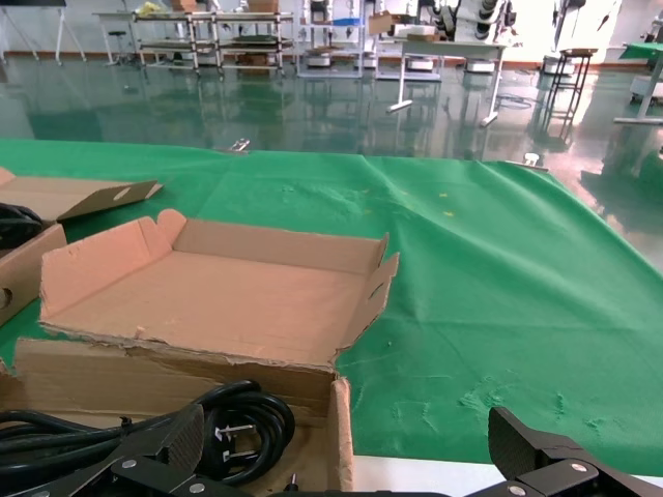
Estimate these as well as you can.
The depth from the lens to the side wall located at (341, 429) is 0.22 m.
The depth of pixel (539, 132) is 3.26 m.
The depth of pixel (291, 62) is 5.12 m.
